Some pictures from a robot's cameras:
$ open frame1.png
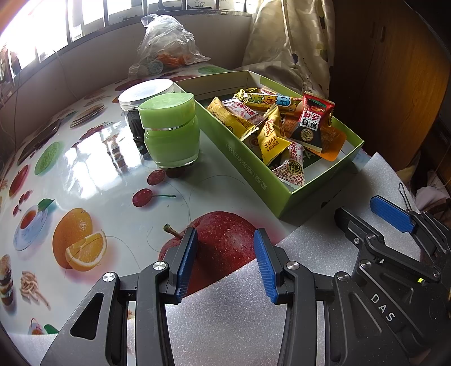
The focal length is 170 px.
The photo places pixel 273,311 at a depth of 8.9 cm.
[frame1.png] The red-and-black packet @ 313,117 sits 15.4 cm from the camera.
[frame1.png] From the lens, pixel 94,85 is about 38.2 cm away.
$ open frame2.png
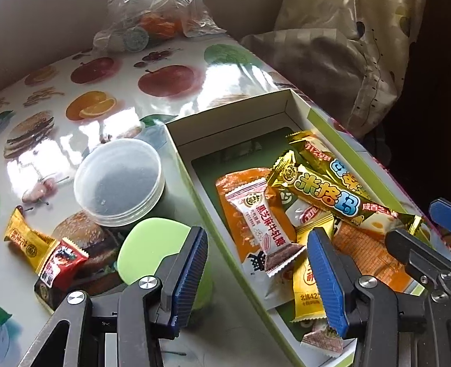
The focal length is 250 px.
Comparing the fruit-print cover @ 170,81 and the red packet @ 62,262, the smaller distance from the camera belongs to the red packet.
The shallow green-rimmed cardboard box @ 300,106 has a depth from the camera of 25.9 cm.
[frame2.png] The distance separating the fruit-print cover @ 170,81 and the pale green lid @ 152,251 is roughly 26.9 cm.
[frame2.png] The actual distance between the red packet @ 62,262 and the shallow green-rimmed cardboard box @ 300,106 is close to 27.9 cm.
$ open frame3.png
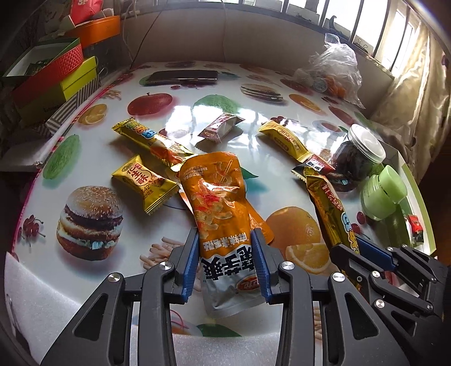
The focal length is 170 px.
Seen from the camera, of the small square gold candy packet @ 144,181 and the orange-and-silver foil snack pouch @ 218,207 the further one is the small square gold candy packet.
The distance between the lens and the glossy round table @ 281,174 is 19.4 cm.
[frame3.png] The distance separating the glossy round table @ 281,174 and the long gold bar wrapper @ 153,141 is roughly 14.9 cm.
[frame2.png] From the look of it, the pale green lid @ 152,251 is 13.3 cm from the camera.
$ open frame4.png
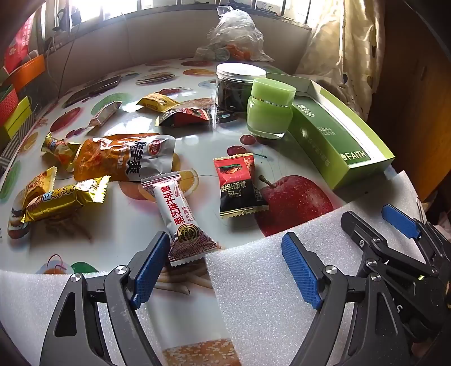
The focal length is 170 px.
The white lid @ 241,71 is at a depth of 18.9 cm.
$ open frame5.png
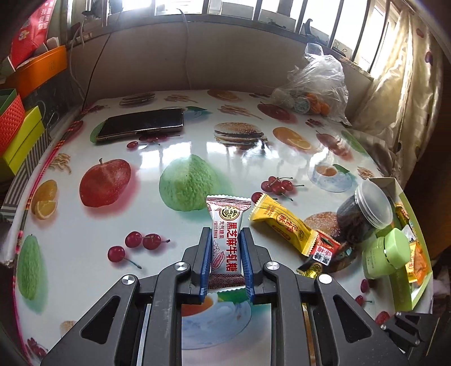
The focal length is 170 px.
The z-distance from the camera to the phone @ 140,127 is 25.4 cm.
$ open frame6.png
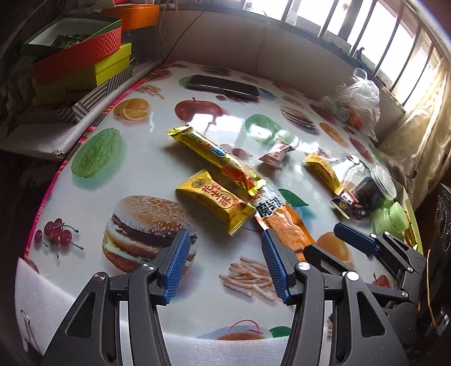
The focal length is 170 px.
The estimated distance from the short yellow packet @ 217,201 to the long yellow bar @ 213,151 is 6.3 cm.
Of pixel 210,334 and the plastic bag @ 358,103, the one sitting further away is the plastic bag @ 358,103.
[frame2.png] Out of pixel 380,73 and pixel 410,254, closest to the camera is pixel 410,254.
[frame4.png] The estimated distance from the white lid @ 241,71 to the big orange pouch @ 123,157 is 17.9 cm.
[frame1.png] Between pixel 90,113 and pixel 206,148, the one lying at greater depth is pixel 90,113.
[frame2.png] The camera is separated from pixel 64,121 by 28.5 cm.
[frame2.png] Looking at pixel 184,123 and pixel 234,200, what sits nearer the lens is pixel 234,200.
